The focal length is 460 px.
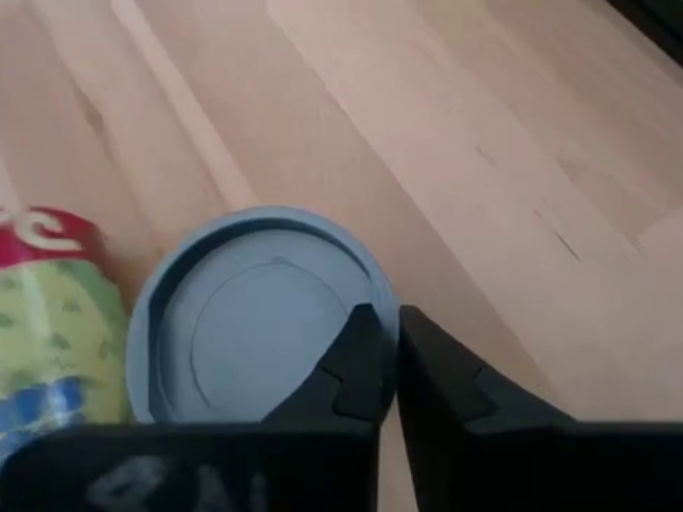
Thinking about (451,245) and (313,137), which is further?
(313,137)

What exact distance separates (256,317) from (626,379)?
11.0 centimetres

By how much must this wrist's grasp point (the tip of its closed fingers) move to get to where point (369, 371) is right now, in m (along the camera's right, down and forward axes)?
(-0.008, 0.000, -0.036)

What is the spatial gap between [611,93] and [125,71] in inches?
7.97

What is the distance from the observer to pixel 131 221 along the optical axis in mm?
195

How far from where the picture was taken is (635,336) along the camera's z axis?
138 mm

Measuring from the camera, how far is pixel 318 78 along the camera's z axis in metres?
0.19

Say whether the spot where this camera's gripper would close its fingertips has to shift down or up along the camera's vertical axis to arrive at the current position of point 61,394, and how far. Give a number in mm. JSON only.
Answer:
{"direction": "down", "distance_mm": 20}

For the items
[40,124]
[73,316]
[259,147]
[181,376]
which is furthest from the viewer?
[40,124]

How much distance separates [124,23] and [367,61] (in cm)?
12.6

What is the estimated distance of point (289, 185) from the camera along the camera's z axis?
18.0cm

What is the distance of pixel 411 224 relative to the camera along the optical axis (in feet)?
0.54

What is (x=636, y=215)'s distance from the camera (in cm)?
14.5

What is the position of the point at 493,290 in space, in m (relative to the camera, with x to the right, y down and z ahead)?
(0.050, 0.011, 0.151)

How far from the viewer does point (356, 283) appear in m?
0.11

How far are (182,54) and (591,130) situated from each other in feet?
0.56

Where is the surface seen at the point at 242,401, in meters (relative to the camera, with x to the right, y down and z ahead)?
(-0.023, 0.034, 0.108)

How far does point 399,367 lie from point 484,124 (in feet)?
0.35

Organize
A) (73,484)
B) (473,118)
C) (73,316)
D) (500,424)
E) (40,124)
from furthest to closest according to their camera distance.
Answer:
(40,124) > (473,118) > (73,316) > (500,424) > (73,484)

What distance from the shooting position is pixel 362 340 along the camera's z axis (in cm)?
8.6

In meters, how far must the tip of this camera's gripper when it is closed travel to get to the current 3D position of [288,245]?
0.03

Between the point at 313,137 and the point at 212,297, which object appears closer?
the point at 212,297

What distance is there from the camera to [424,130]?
170mm

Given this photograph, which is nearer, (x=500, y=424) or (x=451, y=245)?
(x=500, y=424)

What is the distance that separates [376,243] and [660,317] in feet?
0.30

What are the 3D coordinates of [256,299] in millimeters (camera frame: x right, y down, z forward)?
(-20, 10, 111)

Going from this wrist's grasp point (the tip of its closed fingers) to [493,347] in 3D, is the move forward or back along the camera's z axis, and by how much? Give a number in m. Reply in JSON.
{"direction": "forward", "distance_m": 0.039}
